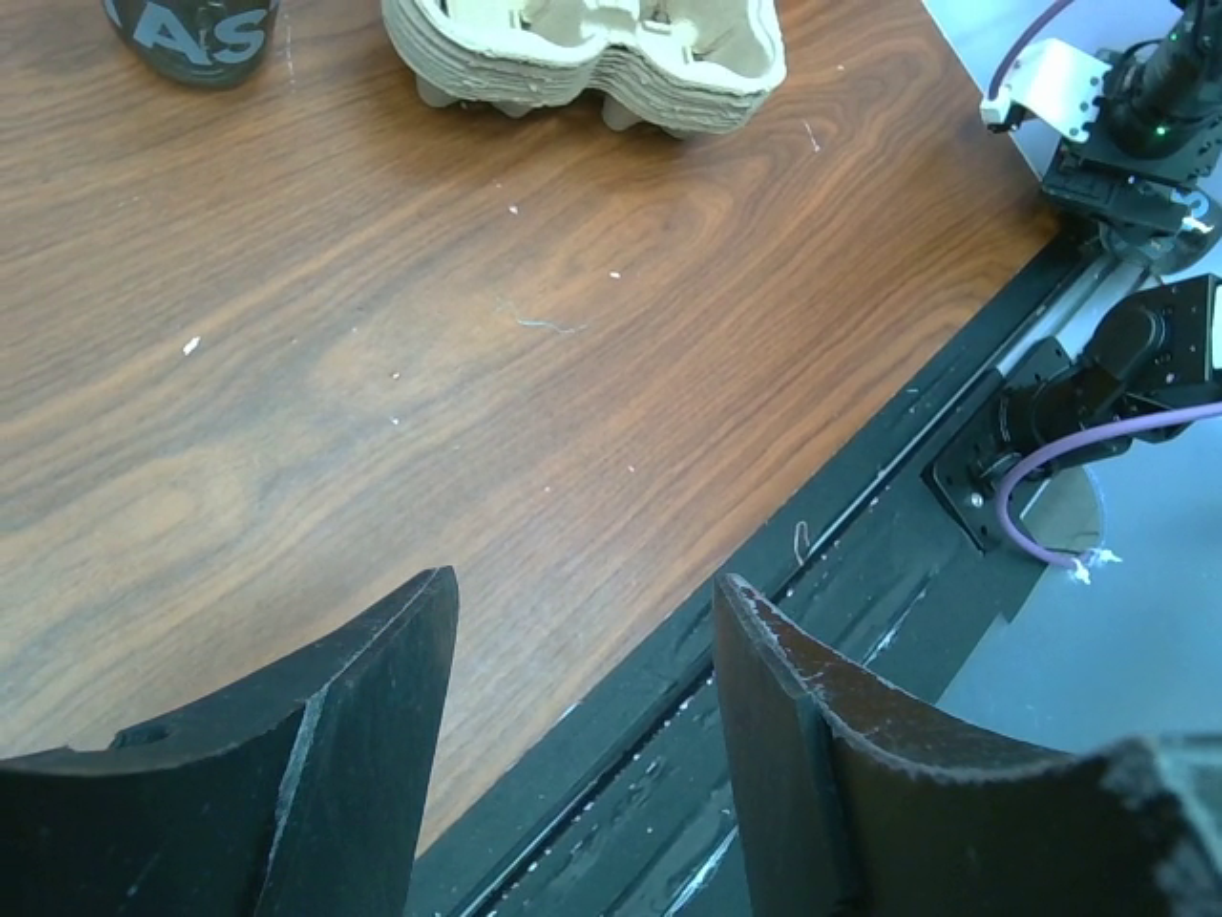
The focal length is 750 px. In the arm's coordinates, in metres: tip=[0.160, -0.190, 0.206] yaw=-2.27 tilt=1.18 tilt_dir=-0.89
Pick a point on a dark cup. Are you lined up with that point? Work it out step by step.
Dark cup: at (201, 42)
Where the gripper would land, going straight down: (411, 642)
Error right in the image ≈ -0.113 m
Error up in the image ≈ 0.237 m
Image right, in the arm's axes = (cos(yaw), sin(yaw)) = (cos(-2.27), sin(-2.27)) = (-0.644, -0.765)
Image up, in the arm's axes = (-sin(yaw), cos(yaw)) = (0.765, -0.644)
Move = error right × image right + error up × image up = -0.113 × (-0.644, -0.765) + 0.237 × (0.765, -0.644) = (0.254, -0.066) m
Goal = tip + move = (0.160, -0.190) + (0.254, -0.066) = (0.414, -0.256) m
Length of the move = √(0.254² + (-0.066)²) = 0.262 m
Lined up (within 0.02 m)? 0.262 ≥ 0.02, so no
